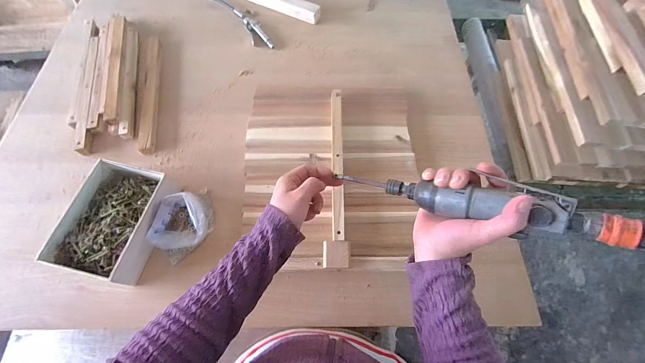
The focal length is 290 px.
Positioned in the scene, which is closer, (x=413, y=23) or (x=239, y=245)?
(x=239, y=245)

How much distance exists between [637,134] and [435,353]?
0.540 m

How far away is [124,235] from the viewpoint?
1.574 ft

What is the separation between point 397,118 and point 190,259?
51.1 centimetres

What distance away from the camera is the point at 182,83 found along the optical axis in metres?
0.705

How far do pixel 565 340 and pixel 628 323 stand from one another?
300 mm

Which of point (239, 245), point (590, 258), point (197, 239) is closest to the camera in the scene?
point (239, 245)

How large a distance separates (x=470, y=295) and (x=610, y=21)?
522 mm

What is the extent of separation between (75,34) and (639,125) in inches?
47.55

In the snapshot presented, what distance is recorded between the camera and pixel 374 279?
0.513m

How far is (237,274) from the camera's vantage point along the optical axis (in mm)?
331

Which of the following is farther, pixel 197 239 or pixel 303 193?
pixel 197 239

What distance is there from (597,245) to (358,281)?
1467 mm

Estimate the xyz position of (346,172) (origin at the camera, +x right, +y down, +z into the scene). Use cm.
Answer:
(4.8, -1.8, 58.1)

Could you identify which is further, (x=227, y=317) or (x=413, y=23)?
(x=413, y=23)

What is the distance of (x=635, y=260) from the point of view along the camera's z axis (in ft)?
4.373

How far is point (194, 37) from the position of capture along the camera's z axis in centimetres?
77.8

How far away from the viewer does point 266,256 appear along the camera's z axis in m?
0.338

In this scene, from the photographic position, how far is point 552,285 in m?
1.301

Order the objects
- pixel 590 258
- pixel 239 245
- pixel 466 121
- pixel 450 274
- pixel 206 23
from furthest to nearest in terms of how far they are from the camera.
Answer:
pixel 590 258, pixel 206 23, pixel 466 121, pixel 239 245, pixel 450 274

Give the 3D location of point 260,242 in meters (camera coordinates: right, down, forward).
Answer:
(-0.073, 0.071, 0.341)

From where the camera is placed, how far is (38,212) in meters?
0.552

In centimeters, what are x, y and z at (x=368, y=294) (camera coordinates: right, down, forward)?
(8.0, 19.7, 50.4)
